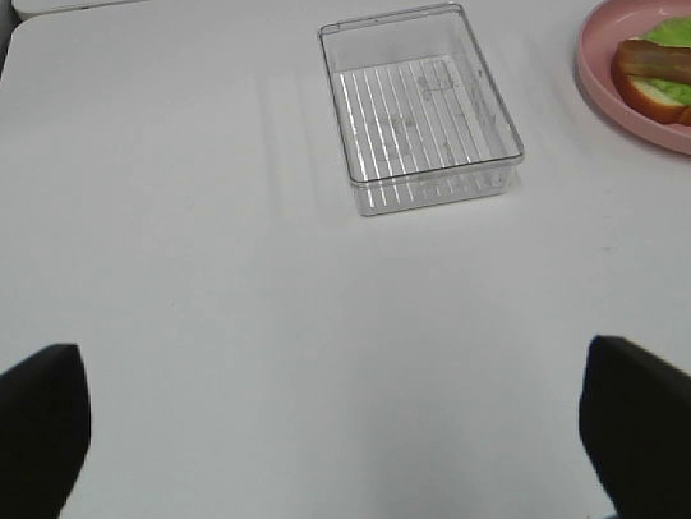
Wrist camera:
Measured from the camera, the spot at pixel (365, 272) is 47.5 centimeters away.
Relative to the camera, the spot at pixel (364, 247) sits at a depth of 48.8 centimeters.
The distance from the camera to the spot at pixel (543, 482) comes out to 39.0 centimeters.
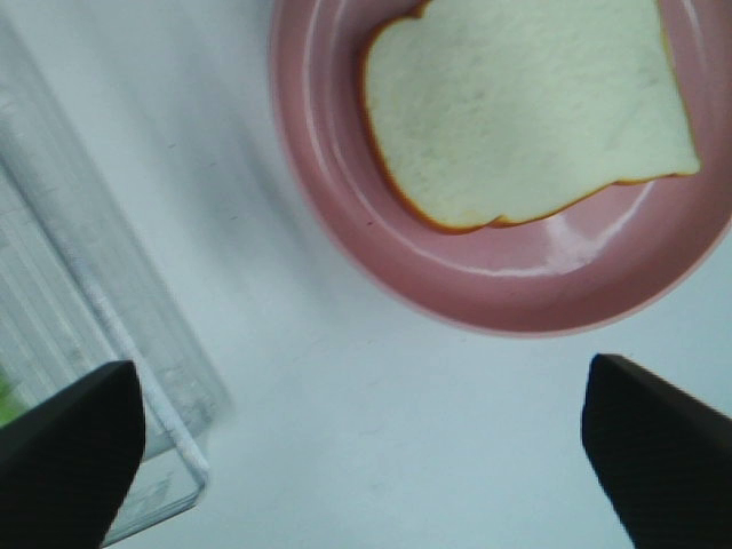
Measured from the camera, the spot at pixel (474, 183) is 21.5 centimeters away.
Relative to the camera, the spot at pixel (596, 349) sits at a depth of 27.6 centimeters.
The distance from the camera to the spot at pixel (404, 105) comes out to 20.9 centimeters.
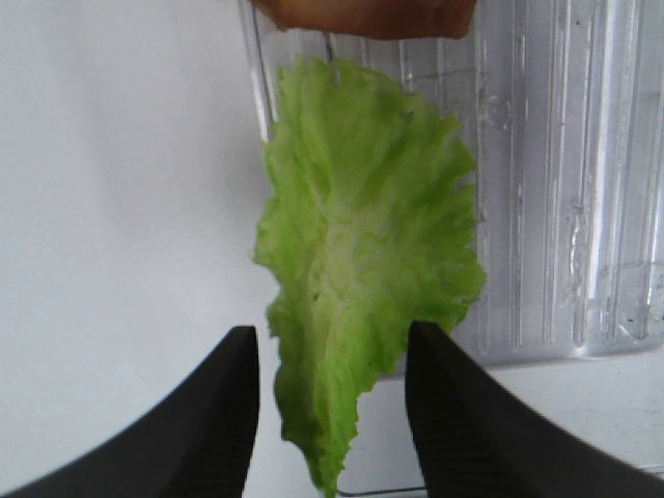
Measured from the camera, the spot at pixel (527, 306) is 18.1 centimeters away.
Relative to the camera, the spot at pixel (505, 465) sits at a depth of 6.6 centimeters.
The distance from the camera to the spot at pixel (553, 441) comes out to 7.2 centimeters.
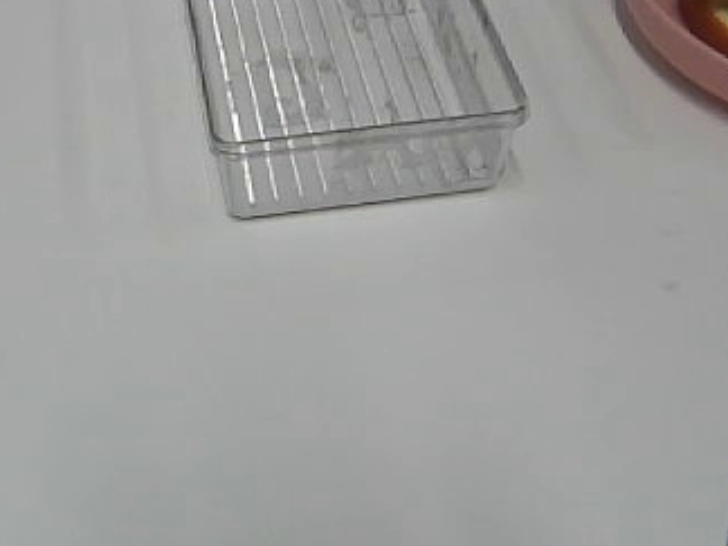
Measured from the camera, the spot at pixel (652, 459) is 41.3 centimeters away.
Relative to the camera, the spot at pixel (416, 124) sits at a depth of 45.2 centimeters.
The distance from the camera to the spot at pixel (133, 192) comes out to 48.2 centimeters.
